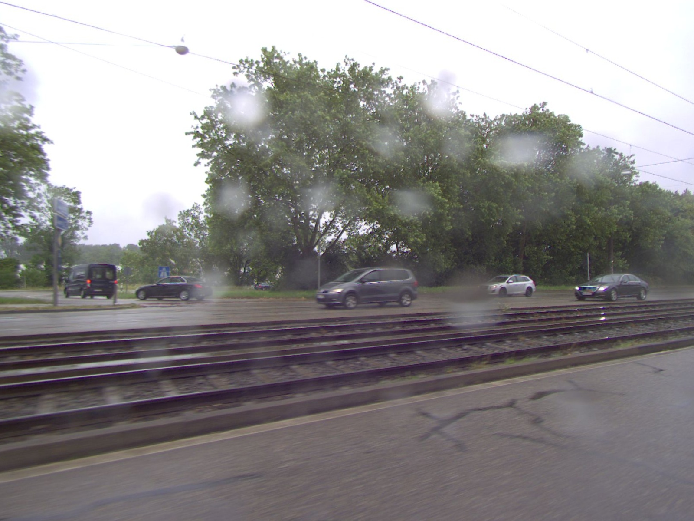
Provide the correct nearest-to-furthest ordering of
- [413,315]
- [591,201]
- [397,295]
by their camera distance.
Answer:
[413,315] → [397,295] → [591,201]

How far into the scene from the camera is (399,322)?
12.2 metres

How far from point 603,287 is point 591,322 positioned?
47.7 feet

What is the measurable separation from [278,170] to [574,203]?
35.5 m

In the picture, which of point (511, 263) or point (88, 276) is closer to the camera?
point (88, 276)

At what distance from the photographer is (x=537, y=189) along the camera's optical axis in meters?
40.4

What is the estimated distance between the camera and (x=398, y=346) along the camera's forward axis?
832 centimetres

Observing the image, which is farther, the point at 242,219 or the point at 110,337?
the point at 242,219

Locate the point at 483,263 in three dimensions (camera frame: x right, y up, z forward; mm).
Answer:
(13534, -318, 43043)

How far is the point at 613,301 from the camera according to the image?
20.1m

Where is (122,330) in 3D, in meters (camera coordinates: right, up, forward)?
(-4.91, -1.47, 9.11)

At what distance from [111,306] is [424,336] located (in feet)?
44.5

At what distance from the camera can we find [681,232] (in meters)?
52.3

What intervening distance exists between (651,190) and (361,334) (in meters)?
50.6

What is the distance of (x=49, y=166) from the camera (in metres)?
19.3

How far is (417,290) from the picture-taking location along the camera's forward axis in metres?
19.3

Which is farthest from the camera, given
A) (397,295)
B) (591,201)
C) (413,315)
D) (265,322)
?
(591,201)

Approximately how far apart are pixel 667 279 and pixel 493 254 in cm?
2919

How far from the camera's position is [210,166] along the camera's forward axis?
30.7m

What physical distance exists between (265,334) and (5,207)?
735 inches

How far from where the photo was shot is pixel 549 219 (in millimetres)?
42270

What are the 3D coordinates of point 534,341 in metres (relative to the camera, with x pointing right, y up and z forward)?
(4.04, -1.68, 9.41)

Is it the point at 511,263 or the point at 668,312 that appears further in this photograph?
the point at 511,263
